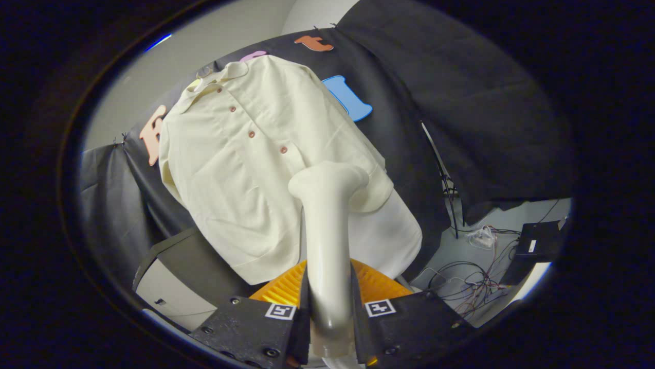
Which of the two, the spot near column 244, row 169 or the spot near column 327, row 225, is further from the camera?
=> the spot near column 244, row 169
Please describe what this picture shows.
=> A gripper holds a smooth, pale handheld tool in front of a cream buttoned garment, with dark cloth and colorful cutout shapes behind it.
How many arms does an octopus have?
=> An octopus has eight arms.
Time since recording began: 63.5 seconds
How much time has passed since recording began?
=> 63.5 seconds
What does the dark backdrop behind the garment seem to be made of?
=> Black fabric
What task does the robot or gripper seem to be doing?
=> It seems to be steaming or smoothing a garment with a handheld tool.
